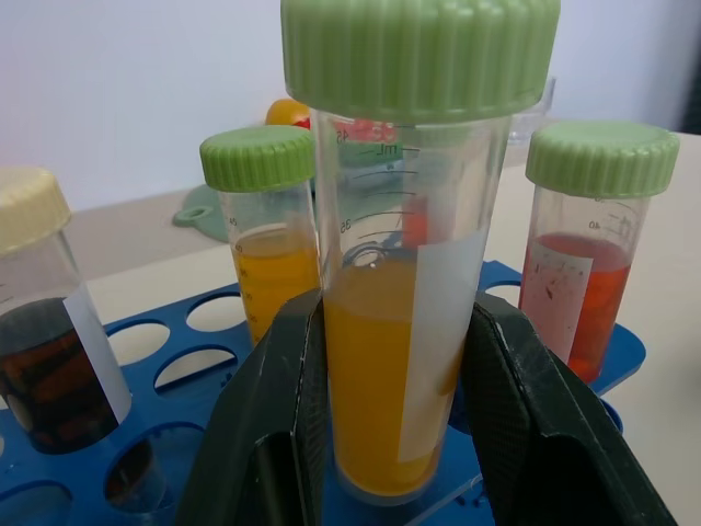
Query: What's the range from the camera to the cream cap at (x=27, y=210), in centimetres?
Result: approx. 9 centimetres
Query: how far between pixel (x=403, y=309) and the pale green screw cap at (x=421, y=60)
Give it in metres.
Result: approx. 0.04 metres
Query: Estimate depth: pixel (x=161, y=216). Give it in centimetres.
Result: approx. 42 centimetres
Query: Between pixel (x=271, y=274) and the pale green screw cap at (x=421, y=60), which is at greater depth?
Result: pixel (x=271, y=274)
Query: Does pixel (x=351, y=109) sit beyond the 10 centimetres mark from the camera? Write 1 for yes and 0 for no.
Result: 0
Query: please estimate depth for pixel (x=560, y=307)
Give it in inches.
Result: approx. 5 inches
